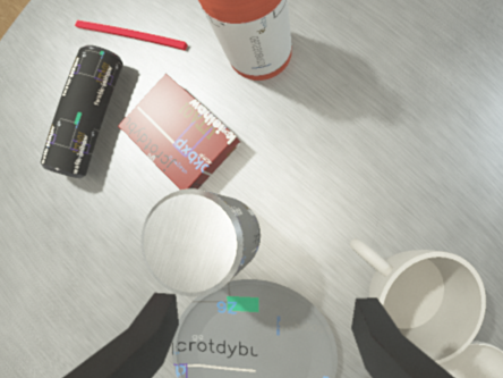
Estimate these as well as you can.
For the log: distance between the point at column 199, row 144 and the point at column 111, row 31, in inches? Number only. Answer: 7.5
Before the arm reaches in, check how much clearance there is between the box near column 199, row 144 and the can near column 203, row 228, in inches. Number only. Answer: 0.5
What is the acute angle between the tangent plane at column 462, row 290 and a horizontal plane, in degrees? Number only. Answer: 85
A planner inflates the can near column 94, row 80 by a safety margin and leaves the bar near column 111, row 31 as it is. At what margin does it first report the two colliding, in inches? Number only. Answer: 1.2
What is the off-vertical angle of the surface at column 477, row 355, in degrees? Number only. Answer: 58
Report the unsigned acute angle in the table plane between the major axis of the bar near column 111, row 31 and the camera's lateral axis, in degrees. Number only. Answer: 21
